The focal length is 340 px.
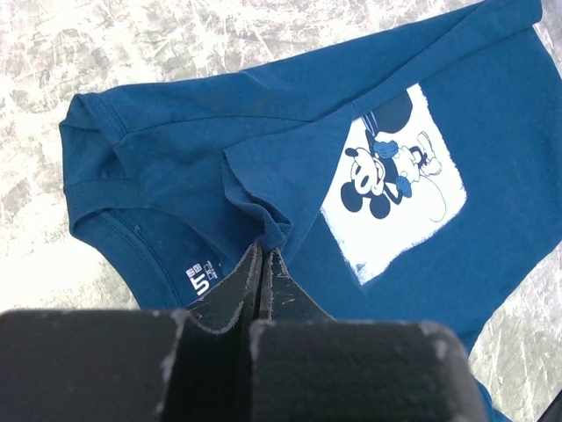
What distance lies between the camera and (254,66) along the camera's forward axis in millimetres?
302

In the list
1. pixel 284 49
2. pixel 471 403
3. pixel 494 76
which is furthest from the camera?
pixel 494 76

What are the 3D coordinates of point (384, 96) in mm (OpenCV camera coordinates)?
(107, -120, 351)

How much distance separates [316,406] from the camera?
0.029 metres

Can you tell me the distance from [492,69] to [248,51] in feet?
1.087

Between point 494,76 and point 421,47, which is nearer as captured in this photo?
point 421,47

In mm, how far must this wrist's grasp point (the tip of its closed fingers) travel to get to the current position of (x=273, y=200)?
101

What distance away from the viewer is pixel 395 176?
349 mm

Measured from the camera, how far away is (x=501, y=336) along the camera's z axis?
387 mm

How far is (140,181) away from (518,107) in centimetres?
47.7

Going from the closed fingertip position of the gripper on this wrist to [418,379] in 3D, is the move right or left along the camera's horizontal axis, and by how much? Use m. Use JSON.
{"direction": "right", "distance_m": 0.018}

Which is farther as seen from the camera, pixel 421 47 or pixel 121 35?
pixel 421 47

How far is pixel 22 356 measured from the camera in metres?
0.031

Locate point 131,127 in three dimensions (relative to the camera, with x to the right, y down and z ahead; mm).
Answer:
(-102, -59, 235)

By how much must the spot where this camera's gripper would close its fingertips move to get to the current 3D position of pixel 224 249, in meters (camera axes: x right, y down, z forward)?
(-0.035, 0.009, 0.103)

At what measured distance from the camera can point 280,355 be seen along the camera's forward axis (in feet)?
0.102

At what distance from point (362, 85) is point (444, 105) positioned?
0.395ft

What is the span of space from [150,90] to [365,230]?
0.218m

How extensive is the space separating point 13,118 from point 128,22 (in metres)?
0.110

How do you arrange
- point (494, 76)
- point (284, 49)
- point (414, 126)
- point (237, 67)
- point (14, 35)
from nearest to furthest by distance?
1. point (14, 35)
2. point (237, 67)
3. point (284, 49)
4. point (414, 126)
5. point (494, 76)

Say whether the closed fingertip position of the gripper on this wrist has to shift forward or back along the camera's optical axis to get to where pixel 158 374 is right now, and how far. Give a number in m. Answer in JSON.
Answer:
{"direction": "back", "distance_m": 0.117}

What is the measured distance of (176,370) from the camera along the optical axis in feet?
0.122

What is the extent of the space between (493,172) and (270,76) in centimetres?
30.0

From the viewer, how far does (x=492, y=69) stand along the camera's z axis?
436 millimetres

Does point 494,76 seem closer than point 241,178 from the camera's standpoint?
No

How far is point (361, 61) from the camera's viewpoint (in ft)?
1.122

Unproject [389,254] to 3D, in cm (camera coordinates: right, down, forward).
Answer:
(10.6, 4.0, 33.2)
